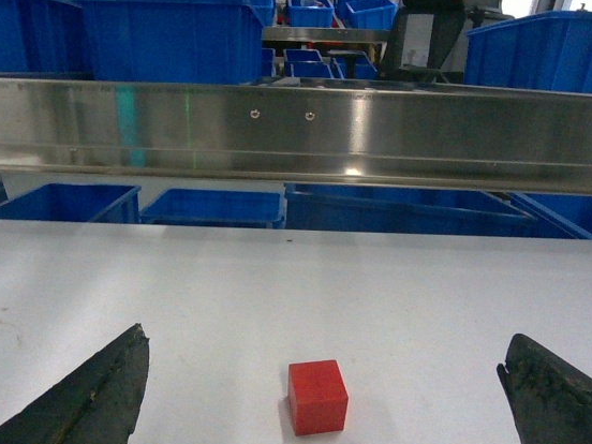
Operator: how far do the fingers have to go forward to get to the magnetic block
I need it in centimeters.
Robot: 12.1 cm
